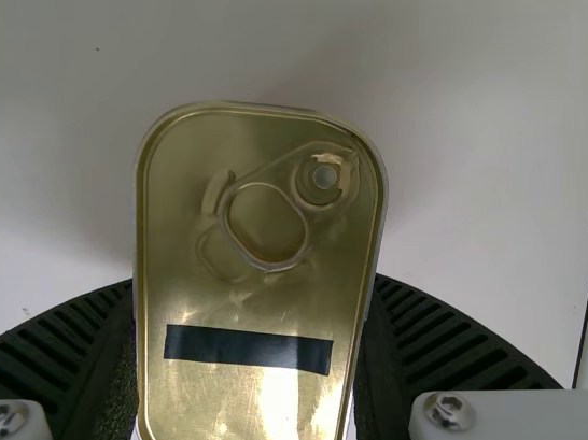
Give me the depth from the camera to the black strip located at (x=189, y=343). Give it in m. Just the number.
0.095

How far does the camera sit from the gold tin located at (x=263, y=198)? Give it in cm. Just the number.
8.8

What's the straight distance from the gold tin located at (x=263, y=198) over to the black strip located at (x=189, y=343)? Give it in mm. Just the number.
37

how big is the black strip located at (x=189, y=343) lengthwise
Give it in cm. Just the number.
3.7

